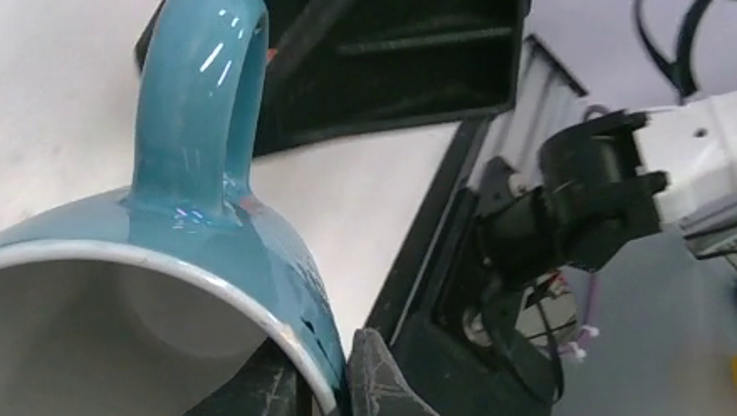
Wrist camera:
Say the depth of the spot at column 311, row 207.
It's 0.486 m away.
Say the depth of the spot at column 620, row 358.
It's 0.637 m away.
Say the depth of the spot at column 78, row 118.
It's 0.406 m away.
